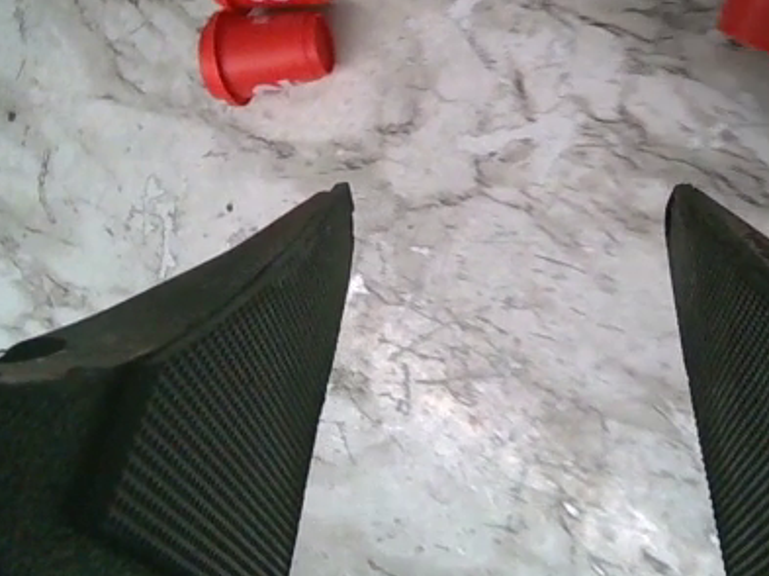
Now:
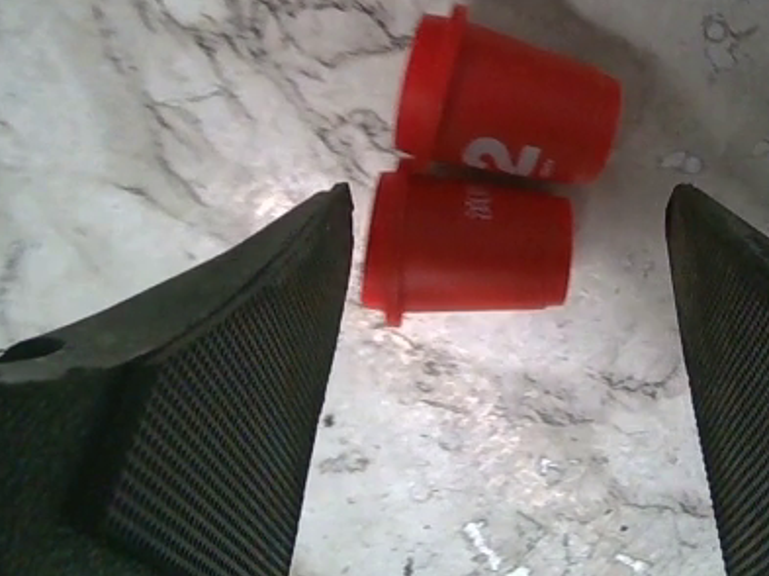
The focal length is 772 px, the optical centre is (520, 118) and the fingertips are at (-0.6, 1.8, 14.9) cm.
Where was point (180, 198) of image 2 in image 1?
[131, 94]
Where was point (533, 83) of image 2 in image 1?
out of view
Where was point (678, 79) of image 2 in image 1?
out of view
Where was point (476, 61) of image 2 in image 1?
out of view
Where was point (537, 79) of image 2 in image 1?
out of view
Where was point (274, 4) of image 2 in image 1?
out of view
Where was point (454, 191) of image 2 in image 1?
[246, 16]
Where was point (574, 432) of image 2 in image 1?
[367, 170]
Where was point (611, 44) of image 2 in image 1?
out of view
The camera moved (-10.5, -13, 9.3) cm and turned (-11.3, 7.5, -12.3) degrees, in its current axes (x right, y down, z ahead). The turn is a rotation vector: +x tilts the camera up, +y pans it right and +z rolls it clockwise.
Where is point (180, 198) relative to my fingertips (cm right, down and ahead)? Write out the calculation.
Match in image 1: (131, 94)
Lens distortion: small
Without the rotation = (131, 94) rotated by (11.3, -7.5, 12.3) degrees = (10, -174)
Shift in y = -174 - 198 = -372 px
Pixels from centre = -174 - 118 = -292 px
Depth = (focal length * move down - pixels from centre * move ahead) / shift = (772 * (-13) - (-292) * 9.3) / (-372) = (-10036 - (-2715.6)) / (-372) = -7320.4 / (-372) = 19.7 cm
Right of the camera = (x - centre x) * depth / focal length = (180 - 520) * 19.7 / 772 = -8.7 cm
Down from the camera = (y - centre y) * depth / focal length = (198 - 118) * 19.7 / 772 = 2.0 cm
Offset = (right, down, depth) - fingertips = (-8.7, 2.0, 19.7) - (-0.6, 1.8, 14.9) = (-8.1, 0.2, 4.8) cm
Would the fingertips close on that exact spot? no
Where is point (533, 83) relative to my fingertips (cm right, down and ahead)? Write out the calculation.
Match in image 1: out of view, so can't triangulate
Depth by eye ≈ 15.3 cm
Right of the camera = (x - centre x) * depth / focal length = (533 - 520) * 15.3 / 772 = 0.3 cm
Down from the camera = (y - centre y) * depth / focal length = (83 - 118) * 15.3 / 772 = -0.7 cm
Offset = (right, down, depth) - fingertips = (0.3, -0.7, 15.3) - (-0.6, 1.8, 14.9) = (0.9, -2.5, 0.4) cm
Would the fingertips close on that exact spot? no
